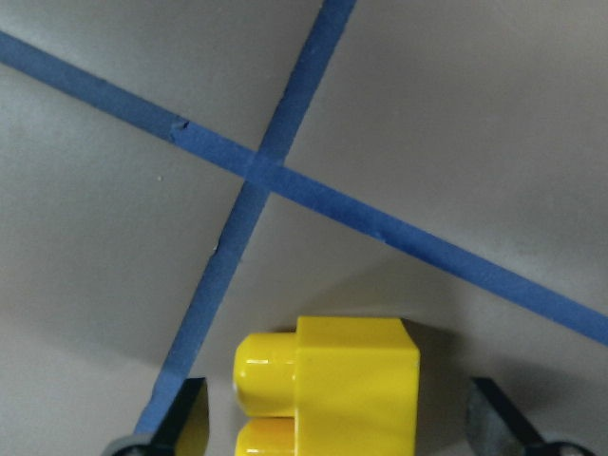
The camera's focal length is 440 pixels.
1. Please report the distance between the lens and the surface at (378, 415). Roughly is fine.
Somewhere near 5 inches.
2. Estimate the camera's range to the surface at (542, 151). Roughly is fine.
6 inches.
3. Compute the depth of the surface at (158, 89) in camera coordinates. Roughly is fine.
Maybe 6 inches.
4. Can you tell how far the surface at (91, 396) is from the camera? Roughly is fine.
It's 7 inches away.
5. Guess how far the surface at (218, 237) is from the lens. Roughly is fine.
Maybe 6 inches.
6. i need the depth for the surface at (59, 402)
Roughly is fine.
The depth is 7 inches.
